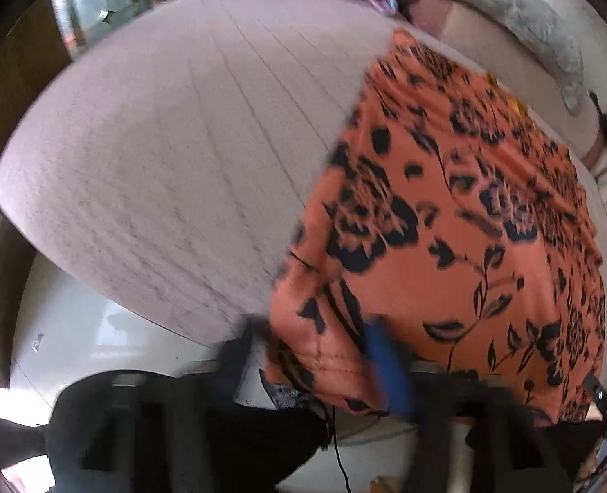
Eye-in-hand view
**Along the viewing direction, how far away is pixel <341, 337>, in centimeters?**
10.5 centimeters, roughly.

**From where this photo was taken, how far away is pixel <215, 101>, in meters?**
That's 0.157 meters.

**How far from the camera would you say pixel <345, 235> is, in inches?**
The depth is 5.0 inches.

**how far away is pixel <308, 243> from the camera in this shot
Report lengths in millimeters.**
Close to 122 millimeters.

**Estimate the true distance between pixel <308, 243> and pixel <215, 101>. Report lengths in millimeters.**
Approximately 132 millimeters.

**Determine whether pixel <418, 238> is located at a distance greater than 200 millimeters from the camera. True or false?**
False

